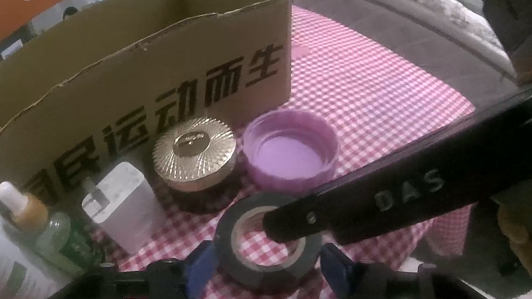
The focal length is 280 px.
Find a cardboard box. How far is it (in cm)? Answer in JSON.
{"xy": [177, 48], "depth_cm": 15.2}
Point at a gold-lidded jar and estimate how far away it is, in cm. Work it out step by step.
Location: (194, 155)
Opposite edges: (153, 161), (236, 152)
Apparent size = √((236 − 153)² + (161 − 152)²) = 83 px
Actual size ≈ 5.3 cm
Distance from the camera = focal length × actual size ÷ apparent size = 280 × 5.3 ÷ 83 = 17.9 cm
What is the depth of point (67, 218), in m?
0.14
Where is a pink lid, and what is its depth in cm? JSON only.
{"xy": [290, 148], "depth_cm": 22.3}
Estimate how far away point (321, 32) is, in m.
0.36
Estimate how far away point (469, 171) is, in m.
0.06
